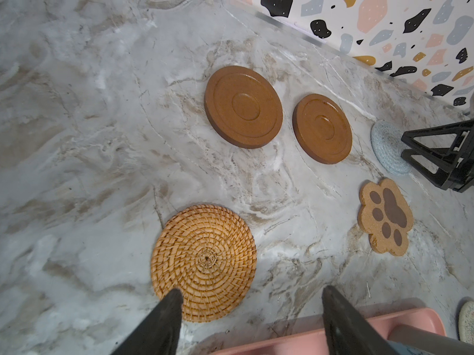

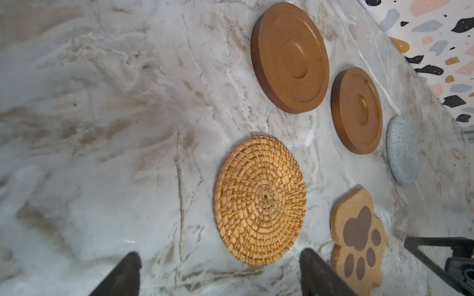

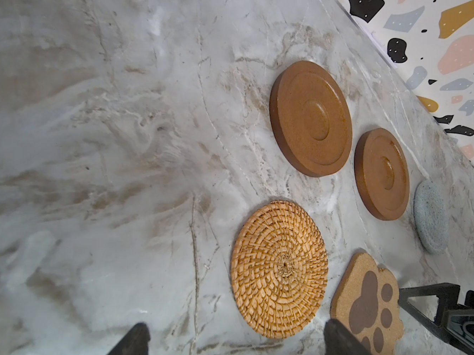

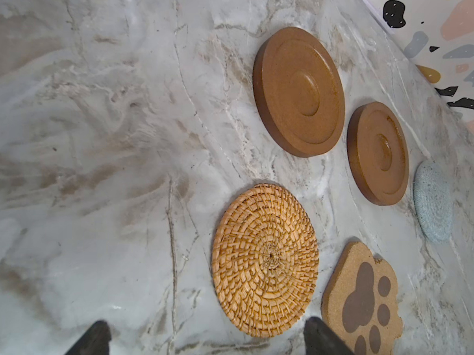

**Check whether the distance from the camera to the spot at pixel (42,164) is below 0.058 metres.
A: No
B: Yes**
A

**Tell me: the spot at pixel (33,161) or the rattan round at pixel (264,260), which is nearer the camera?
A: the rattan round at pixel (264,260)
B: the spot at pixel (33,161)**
B

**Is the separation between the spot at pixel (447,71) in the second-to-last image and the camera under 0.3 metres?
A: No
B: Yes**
A

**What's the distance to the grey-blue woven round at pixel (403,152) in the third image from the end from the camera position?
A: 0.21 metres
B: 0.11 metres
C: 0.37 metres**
C

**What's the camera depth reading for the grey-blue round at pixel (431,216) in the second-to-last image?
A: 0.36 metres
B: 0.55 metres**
A

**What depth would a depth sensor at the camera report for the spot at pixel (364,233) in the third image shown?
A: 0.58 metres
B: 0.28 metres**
B

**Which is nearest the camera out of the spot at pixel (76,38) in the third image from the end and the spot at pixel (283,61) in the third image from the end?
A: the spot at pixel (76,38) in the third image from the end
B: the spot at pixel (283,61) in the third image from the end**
A

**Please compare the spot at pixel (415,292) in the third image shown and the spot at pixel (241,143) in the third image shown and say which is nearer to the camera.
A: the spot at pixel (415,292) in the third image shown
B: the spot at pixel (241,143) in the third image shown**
B

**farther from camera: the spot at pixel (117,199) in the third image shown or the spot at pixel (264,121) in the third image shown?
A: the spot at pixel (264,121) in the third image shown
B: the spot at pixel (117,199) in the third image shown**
A

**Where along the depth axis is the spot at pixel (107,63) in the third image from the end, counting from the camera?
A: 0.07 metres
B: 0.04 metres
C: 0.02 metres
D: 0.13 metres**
D

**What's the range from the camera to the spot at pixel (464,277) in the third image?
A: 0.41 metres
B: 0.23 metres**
A

